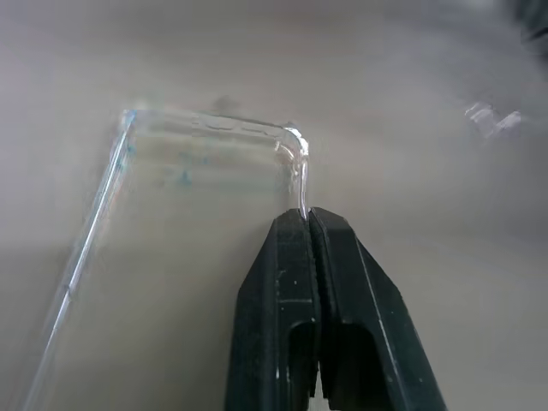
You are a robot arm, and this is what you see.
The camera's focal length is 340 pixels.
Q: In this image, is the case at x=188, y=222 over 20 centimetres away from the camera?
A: No.
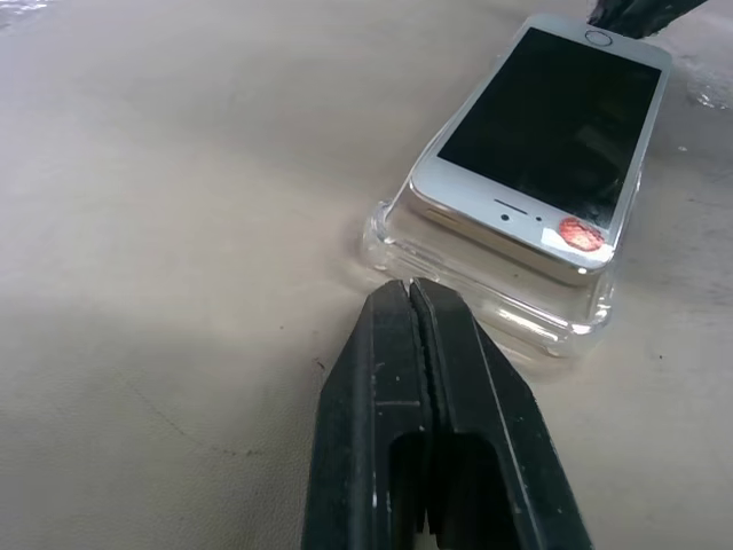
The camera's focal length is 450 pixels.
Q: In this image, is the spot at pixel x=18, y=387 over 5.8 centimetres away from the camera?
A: Yes.
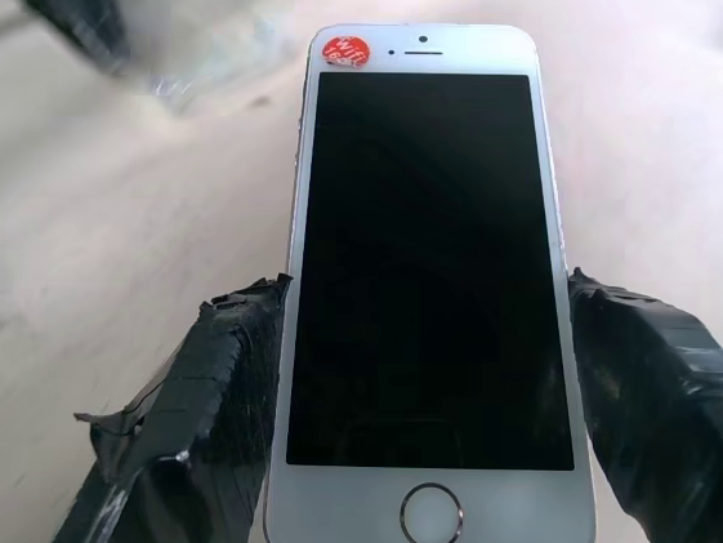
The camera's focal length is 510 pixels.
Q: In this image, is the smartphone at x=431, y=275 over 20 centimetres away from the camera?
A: No.
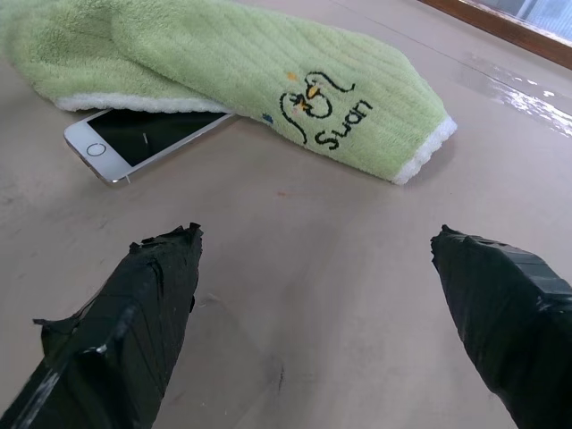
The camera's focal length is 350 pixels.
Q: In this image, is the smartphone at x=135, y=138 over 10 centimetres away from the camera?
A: Yes.
